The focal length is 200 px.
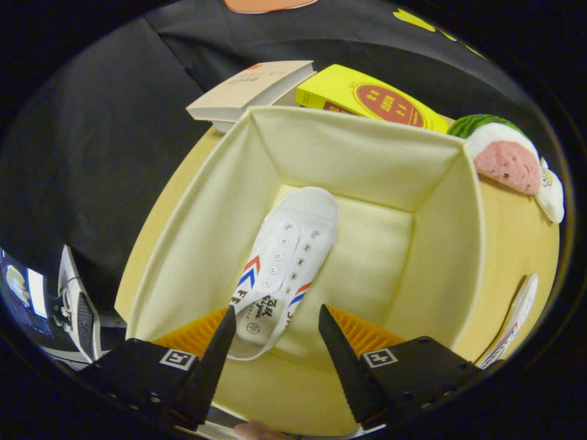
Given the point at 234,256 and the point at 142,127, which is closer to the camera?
the point at 234,256

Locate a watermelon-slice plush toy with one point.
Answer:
(502,156)

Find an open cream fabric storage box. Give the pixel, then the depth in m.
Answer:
(227, 201), 0.169 m

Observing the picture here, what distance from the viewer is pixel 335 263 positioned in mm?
233

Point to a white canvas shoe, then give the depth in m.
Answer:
[288, 256], 0.213 m

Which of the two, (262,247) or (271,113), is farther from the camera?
(262,247)

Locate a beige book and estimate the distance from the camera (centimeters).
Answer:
(246, 91), 25.2 centimeters

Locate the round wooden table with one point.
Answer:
(521, 256)

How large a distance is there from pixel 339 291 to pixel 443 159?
0.639 ft

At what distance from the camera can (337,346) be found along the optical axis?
8.7cm

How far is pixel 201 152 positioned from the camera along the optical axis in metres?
0.393

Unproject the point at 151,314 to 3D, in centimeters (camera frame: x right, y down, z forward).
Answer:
(-10.7, 8.2, 10.3)

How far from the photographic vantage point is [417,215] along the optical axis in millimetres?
220

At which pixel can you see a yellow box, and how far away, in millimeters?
(368, 101), 238 millimeters

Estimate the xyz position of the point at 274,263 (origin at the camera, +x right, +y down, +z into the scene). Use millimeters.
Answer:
(-21, 54, 211)

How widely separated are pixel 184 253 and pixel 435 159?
216mm

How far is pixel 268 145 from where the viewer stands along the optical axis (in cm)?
19.2

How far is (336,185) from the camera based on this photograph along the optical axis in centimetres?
23.0

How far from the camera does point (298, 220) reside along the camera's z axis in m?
0.225

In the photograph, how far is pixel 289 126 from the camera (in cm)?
16.0

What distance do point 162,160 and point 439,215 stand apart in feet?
2.707

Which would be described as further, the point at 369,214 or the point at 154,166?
the point at 154,166

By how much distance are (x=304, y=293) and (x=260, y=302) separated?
50 millimetres
